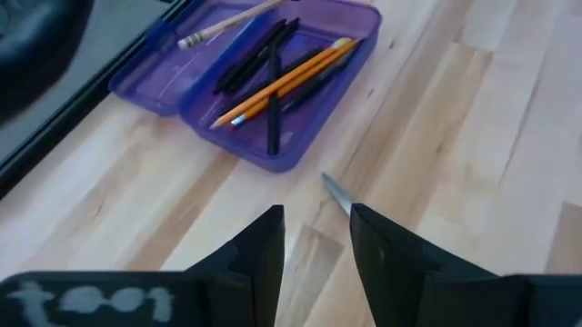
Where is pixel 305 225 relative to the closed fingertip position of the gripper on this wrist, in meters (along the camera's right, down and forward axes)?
(0.000, 0.032, 0.145)

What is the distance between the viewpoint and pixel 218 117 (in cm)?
32.5

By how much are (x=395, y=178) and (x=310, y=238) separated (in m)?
0.09

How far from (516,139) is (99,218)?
403 mm

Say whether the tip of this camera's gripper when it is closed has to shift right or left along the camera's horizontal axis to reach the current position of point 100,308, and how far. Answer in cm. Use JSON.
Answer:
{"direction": "left", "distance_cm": 3.4}

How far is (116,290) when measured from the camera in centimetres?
3.5

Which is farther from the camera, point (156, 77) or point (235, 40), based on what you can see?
point (156, 77)

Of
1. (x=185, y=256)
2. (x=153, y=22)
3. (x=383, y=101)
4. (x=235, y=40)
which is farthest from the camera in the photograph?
(x=153, y=22)

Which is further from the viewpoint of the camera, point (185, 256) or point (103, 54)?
point (103, 54)

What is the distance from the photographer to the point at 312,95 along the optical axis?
0.32m

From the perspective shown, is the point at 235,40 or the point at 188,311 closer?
the point at 188,311

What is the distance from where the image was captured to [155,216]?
285 millimetres

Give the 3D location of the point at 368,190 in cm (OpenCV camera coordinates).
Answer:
(6.7, 2.1, 26.1)

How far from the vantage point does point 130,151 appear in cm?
33.0

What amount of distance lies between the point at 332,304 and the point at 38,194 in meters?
0.34

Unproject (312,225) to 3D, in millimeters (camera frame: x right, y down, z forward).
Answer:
(17, 51, 254)

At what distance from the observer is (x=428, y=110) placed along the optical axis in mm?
290

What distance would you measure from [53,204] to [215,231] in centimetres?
19.4

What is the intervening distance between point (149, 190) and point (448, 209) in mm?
282

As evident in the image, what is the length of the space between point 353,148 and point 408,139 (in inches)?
2.07

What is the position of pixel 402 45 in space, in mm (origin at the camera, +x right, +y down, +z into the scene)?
(126, -139, 336)

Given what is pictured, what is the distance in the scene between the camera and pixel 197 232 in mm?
269

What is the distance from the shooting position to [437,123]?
28.1cm

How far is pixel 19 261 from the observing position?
286 mm

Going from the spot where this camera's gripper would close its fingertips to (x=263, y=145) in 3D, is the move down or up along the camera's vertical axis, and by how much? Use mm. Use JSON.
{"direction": "up", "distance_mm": 40}

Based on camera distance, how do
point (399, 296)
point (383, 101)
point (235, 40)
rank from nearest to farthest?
point (399, 296), point (383, 101), point (235, 40)

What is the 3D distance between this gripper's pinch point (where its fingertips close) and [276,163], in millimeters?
161
